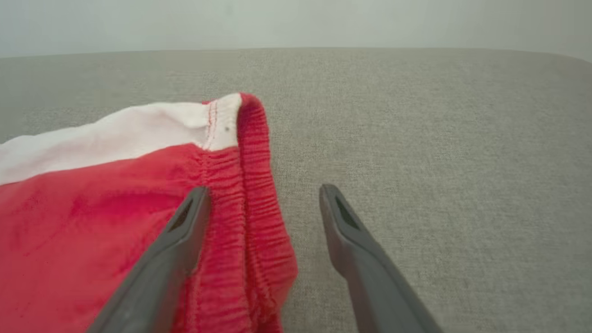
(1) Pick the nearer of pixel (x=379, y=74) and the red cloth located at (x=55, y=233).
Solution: In the comparison between pixel (x=379, y=74) and the red cloth located at (x=55, y=233), the closer to the camera is the red cloth located at (x=55, y=233).
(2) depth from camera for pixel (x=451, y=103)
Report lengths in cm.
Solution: In camera coordinates, pixel (x=451, y=103) has a depth of 23 cm.
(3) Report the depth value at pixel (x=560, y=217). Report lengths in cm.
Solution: Along the camera's viewing axis, pixel (x=560, y=217) is 16 cm out.
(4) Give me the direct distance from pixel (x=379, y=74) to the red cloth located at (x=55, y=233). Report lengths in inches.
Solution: As the crow flies, pixel (x=379, y=74) to the red cloth located at (x=55, y=233) is 11 in.
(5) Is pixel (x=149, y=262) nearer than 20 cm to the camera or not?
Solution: yes
